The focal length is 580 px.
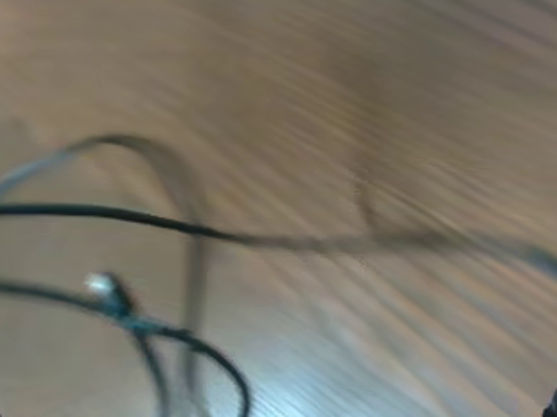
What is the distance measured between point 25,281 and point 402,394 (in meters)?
0.292

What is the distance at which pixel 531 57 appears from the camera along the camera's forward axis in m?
0.321

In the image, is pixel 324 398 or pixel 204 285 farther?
pixel 204 285

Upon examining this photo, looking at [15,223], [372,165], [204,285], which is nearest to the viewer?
[372,165]

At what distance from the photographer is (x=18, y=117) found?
472 millimetres

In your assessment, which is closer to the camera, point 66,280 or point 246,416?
point 246,416

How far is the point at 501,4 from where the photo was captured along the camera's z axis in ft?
1.095

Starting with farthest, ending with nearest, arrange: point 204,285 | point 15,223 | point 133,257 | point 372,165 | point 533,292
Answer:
1. point 15,223
2. point 133,257
3. point 204,285
4. point 372,165
5. point 533,292

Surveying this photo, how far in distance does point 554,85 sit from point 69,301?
0.339m

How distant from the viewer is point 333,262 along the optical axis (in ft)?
1.104

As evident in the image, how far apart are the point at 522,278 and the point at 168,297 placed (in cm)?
21.4

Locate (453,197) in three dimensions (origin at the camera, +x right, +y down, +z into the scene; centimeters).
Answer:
(9.6, -0.6, 31.8)

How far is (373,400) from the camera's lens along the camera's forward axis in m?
0.308

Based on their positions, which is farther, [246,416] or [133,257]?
[133,257]

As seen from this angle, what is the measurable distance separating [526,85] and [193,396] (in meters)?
0.264

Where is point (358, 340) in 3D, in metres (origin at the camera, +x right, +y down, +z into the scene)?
(0.045, 0.074, 0.320)

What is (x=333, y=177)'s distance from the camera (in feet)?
1.145

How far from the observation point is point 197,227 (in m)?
0.379

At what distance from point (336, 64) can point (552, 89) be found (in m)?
0.124

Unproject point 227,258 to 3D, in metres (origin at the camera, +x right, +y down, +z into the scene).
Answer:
(-0.033, 0.033, 0.365)

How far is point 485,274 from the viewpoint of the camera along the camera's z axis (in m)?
0.303

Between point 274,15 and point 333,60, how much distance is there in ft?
0.190

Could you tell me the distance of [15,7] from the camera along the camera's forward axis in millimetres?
505
